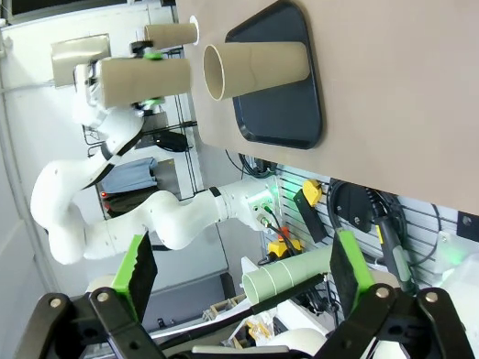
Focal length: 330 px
- distance camera the cup near (x=239, y=70)
- around 45.8 cm
- What width must the gripper clear to close on the cup near (x=239, y=70)?
- around 7.0 cm
- What distance separates the black tray from the camera?
- around 64.5 cm
- longest dimension the cup near (x=239, y=70)
- around 16.8 cm
